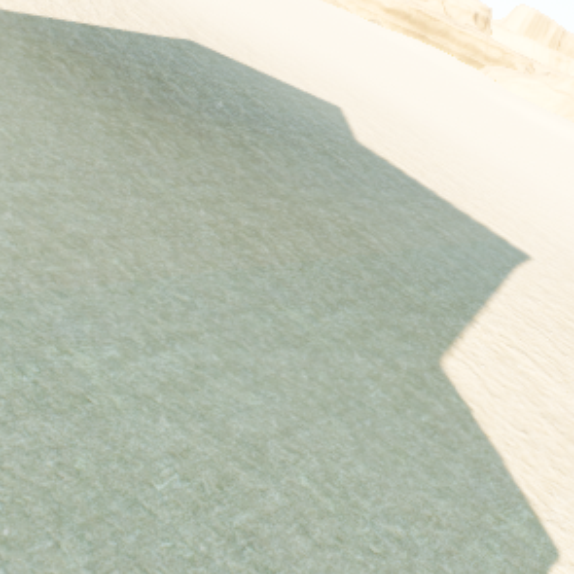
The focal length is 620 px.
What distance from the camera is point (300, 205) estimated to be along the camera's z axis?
43.9ft

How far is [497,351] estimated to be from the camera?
11785 mm

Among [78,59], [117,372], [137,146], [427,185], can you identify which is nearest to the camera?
[117,372]

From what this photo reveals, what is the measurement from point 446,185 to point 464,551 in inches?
632

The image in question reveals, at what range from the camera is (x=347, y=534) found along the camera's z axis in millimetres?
6356

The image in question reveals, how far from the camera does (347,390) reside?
8.40m

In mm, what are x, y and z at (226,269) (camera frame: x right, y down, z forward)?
(-975, -305, 9489)

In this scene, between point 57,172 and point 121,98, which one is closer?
point 57,172

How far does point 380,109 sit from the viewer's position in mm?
28970

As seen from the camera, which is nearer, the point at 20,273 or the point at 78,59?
the point at 20,273

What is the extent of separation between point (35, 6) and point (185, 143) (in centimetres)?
842

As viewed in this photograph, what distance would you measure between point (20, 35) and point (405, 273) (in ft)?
35.5

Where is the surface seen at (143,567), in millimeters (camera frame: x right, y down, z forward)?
(-1154, 2150, 4946)

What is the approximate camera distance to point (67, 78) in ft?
43.4

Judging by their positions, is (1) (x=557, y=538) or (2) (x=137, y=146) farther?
(2) (x=137, y=146)

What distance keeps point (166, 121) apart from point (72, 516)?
420 inches

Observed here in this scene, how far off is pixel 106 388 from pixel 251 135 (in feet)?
36.6

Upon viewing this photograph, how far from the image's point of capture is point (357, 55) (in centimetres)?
4581

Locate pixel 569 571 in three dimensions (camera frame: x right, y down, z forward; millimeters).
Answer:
(2982, 3035, 7634)

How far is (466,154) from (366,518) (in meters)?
24.6

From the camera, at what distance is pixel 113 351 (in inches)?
265

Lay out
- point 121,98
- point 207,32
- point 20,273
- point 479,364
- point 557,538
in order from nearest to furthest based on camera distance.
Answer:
point 20,273 → point 557,538 → point 479,364 → point 121,98 → point 207,32

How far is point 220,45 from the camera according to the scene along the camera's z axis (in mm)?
25105
